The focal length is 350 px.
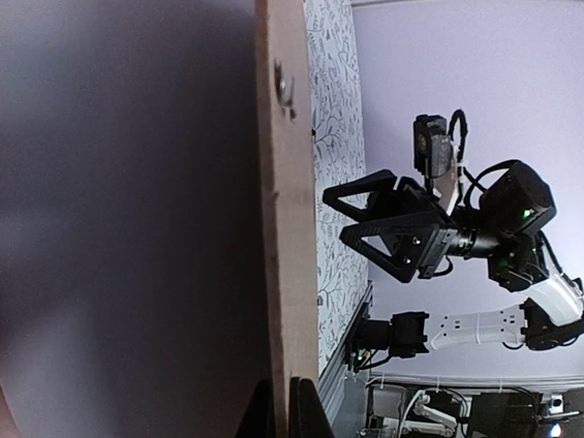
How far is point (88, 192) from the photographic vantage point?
13.3 centimetres

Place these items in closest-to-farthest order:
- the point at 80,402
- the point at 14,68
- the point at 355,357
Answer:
the point at 14,68, the point at 80,402, the point at 355,357

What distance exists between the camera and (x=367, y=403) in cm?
98.4

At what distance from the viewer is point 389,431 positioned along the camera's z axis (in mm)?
1040

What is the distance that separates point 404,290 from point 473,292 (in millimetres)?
180

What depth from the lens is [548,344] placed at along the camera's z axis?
458 millimetres

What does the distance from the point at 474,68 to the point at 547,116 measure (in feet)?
0.700

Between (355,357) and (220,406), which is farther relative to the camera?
(355,357)

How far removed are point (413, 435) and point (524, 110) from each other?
134.3 centimetres

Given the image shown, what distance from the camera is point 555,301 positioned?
1.318 feet

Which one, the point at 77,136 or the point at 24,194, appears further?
the point at 77,136

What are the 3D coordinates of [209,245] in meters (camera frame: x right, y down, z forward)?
(-0.052, 0.017, 0.218)

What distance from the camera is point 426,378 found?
0.861 m

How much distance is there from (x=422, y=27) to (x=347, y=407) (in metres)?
0.902

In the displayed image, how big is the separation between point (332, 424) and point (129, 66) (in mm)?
607

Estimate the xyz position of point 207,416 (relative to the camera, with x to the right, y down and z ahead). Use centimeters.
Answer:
(-5.6, 13.3, 20.7)

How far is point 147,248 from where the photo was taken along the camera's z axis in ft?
0.545

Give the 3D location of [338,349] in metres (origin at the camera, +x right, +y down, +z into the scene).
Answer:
(0.078, 0.217, 0.556)

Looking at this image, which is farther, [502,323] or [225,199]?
[502,323]

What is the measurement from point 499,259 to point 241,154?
1.011 feet

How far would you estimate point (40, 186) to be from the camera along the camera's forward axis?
0.361 ft

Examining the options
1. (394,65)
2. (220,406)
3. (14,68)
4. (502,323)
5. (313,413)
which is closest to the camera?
(313,413)

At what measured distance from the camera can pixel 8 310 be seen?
0.094m
